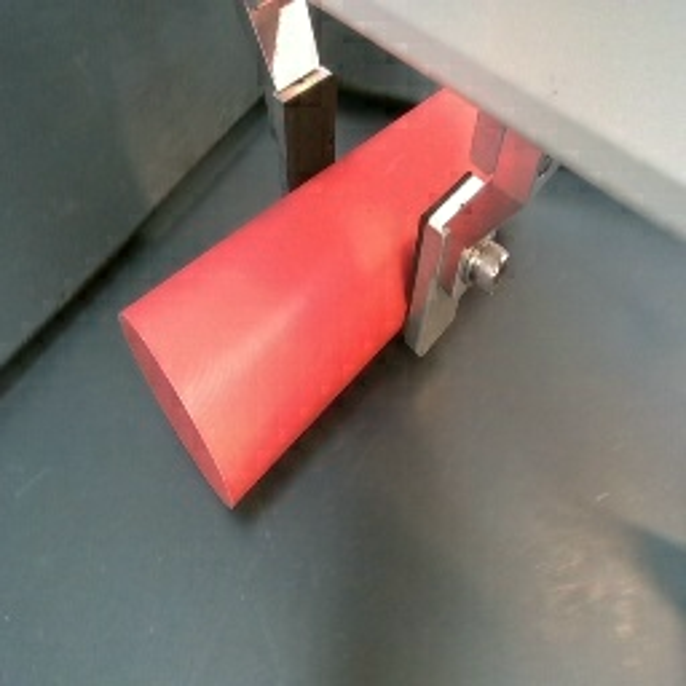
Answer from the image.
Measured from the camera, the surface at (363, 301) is 5.0 inches away.
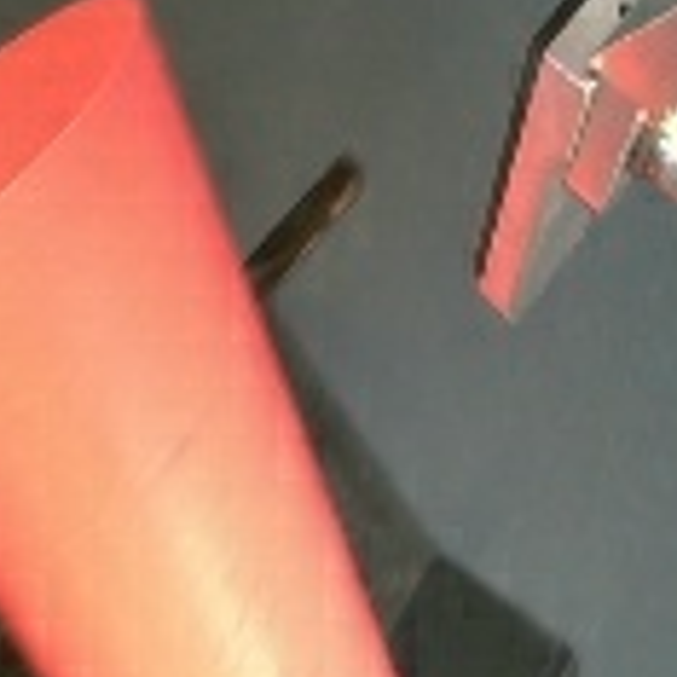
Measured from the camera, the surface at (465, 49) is 11.1 inches away.
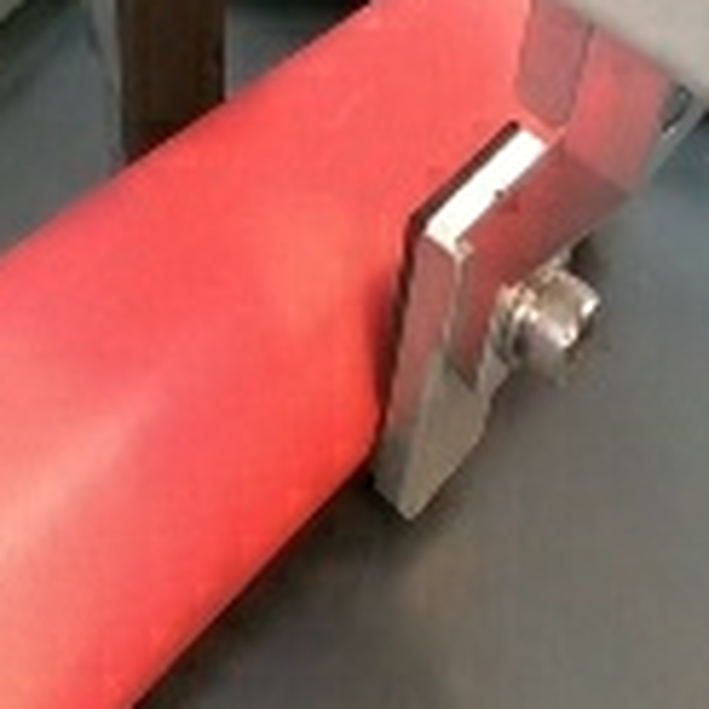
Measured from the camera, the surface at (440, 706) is 5.0 inches away.
